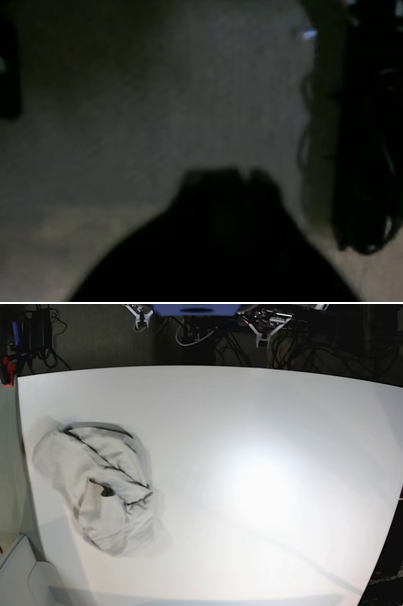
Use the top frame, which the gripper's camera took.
i need the depth for the spot at pixel (181, 6)
In millimetres, please. Reply in plain English.

Roughly 622 mm.

Estimate the camera's range to the spot at pixel (228, 108). In millimetres, please. Reply in plain English.

It's 678 mm away.

For this image, determine the depth of the spot at pixel (116, 123). In millimetres, please. Reply in plain English.

703 mm, roughly.

From where this photo was taken, how far away is the spot at pixel (80, 249) (millimetres)? Reply in plain English.

It's about 809 mm away.

Camera-to-spot at pixel (144, 198) range (millimetres)? Reply in plain English.

The camera is 758 mm from the spot at pixel (144, 198).

distance camera the spot at pixel (339, 84)
In millimetres, please. Reply in plain English.

The spot at pixel (339, 84) sits about 648 mm away.

